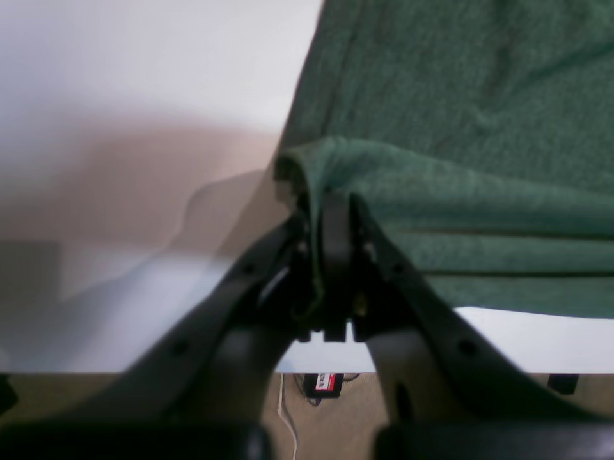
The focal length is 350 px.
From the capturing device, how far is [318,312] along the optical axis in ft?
0.330

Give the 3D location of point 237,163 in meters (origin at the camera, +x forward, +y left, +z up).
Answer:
(0.174, 0.034, 0.033)

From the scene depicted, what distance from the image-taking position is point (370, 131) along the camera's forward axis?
0.177 m

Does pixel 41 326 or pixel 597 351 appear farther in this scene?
pixel 597 351

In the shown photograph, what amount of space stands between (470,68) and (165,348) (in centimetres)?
19.8

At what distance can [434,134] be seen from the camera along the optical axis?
7.23 inches

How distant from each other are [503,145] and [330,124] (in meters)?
0.103

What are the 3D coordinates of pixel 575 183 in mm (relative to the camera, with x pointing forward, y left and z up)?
(206, -168, 29)

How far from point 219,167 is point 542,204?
17.7 centimetres

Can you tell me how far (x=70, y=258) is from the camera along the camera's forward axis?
166 millimetres

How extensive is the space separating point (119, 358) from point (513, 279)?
21.4 centimetres

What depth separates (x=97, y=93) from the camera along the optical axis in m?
0.155

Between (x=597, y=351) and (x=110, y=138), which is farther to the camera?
(x=597, y=351)

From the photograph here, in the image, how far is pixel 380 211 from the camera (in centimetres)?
16.4

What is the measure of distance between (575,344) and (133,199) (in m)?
0.299

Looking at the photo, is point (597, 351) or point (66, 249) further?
point (597, 351)

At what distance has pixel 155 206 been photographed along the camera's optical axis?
170 mm

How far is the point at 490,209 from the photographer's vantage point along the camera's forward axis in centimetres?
17.9

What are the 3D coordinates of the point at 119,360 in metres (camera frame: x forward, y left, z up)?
(0.177, 0.093, -0.064)

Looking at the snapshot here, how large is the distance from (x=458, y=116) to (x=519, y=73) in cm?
4.4

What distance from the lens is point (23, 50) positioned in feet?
0.479
